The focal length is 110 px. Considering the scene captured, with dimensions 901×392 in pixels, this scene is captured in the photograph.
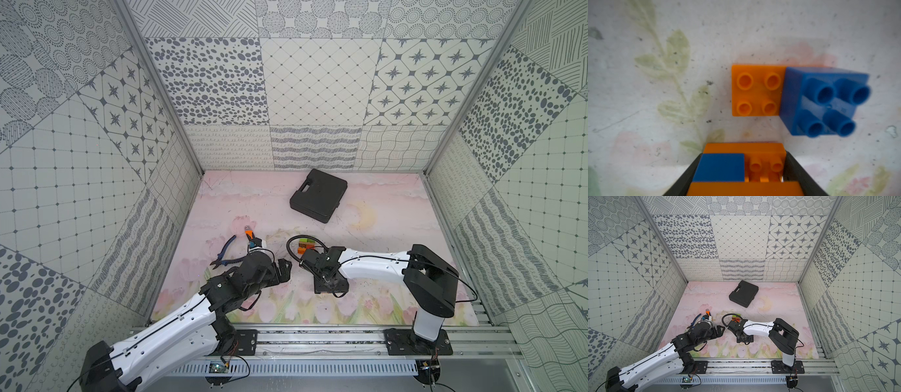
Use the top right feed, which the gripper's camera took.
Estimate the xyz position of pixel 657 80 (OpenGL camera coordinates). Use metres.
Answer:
(-0.057, 0.009, -0.073)

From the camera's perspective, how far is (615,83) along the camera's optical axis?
0.235 feet

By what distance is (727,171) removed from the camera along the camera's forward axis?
0.230ft

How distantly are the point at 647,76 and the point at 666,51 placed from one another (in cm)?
2.1

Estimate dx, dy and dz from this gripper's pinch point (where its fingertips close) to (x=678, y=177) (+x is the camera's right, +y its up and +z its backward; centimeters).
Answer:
(-6.2, -2.1, -0.9)

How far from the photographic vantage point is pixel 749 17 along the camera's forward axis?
0.064m

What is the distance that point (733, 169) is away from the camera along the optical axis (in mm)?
71

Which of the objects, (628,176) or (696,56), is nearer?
(696,56)

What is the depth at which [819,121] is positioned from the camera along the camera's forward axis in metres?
0.051

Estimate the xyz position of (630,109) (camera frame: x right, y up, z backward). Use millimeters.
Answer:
(-81, -9, -78)

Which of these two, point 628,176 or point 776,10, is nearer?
point 776,10

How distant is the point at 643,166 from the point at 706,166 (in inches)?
2.73

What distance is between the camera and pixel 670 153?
9.4cm

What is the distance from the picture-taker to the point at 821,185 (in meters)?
0.121

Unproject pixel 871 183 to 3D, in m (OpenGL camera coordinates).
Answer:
(0.148, -0.094, -0.126)

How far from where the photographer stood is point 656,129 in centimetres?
8.5

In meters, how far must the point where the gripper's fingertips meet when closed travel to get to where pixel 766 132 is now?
0.030

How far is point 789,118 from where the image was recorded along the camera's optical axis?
0.201 ft

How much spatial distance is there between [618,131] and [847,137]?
191 millimetres

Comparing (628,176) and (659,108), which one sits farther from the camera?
(628,176)

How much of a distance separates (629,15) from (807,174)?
0.134 metres

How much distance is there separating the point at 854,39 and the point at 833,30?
17 mm

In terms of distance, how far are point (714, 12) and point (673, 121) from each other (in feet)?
0.248

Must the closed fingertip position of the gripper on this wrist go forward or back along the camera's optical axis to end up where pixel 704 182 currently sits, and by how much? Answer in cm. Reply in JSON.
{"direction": "back", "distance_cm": 3.3}

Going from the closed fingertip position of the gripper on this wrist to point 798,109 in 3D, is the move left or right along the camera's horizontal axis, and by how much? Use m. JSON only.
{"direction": "right", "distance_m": 0.027}
